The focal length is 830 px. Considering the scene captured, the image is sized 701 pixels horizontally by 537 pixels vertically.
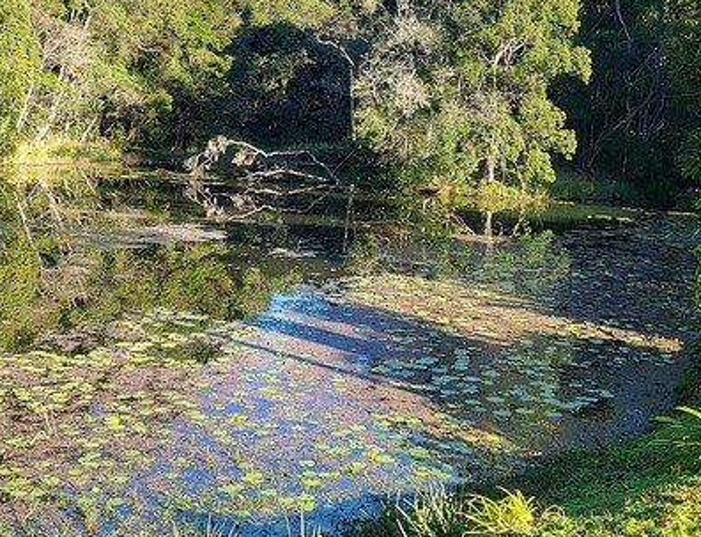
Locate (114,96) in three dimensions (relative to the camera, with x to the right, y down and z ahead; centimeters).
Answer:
(-1272, -924, 4363)

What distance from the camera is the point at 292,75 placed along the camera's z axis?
49.4 metres

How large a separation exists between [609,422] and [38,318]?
773 centimetres

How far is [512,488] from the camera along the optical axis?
6947 millimetres

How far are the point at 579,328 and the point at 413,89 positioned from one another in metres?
21.0

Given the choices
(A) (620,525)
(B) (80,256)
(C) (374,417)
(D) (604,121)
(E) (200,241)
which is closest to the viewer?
(A) (620,525)

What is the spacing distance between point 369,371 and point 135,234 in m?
11.7

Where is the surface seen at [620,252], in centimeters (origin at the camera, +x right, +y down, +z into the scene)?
(710, -45, 2247)

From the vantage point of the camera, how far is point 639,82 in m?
43.0

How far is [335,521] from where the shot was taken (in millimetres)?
6419

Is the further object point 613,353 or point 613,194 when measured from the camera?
point 613,194

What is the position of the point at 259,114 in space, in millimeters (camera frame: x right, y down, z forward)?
(-5924, -9985, 53121)

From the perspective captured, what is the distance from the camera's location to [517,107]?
115 feet

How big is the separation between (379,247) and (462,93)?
1508 cm

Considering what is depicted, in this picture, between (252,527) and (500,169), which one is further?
(500,169)

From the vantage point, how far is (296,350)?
440 inches

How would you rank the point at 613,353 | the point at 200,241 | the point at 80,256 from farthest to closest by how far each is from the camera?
the point at 200,241 → the point at 80,256 → the point at 613,353

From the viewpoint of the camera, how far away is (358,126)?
3422 centimetres

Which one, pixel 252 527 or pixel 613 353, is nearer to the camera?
pixel 252 527

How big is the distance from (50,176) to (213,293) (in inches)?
975

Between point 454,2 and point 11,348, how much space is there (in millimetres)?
28607

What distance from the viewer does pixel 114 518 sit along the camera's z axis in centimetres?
612

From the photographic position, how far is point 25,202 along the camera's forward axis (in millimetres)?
25722
